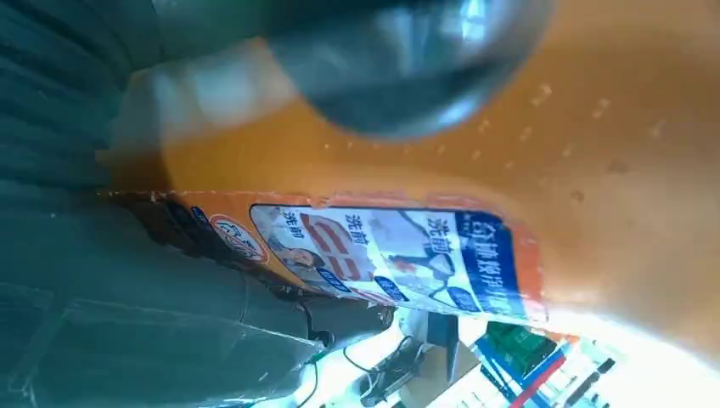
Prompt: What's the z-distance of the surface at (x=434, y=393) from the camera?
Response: around 95.0 centimeters

